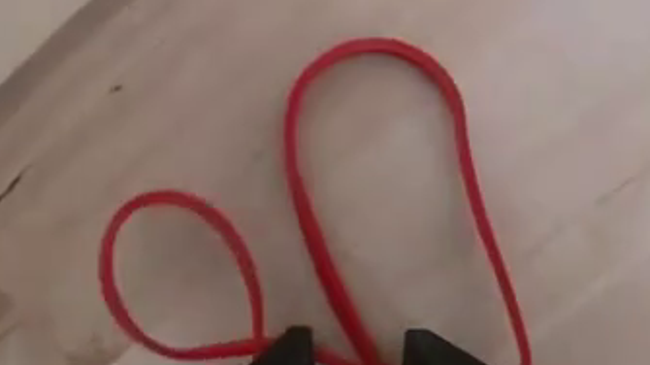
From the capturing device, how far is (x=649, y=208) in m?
0.103

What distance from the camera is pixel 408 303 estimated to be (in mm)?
102

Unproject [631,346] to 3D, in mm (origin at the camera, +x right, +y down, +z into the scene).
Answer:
(52, 28, 105)

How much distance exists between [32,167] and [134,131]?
0.69 inches

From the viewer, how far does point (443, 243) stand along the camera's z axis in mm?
102

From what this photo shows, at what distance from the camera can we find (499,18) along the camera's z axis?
10.0 centimetres

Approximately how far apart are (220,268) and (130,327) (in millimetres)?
18

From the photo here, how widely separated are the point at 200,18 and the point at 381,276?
0.049 m

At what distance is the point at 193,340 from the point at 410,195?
0.043 metres

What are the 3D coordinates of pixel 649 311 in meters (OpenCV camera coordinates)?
(0.054, 0.022, 0.105)

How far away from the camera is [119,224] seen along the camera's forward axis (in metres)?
0.099

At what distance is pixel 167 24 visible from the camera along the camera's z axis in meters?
0.097

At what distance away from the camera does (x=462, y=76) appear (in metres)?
0.100

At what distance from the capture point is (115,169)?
0.323 feet

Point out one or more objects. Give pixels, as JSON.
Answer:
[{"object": "red rubber band", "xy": [328, 266]}]
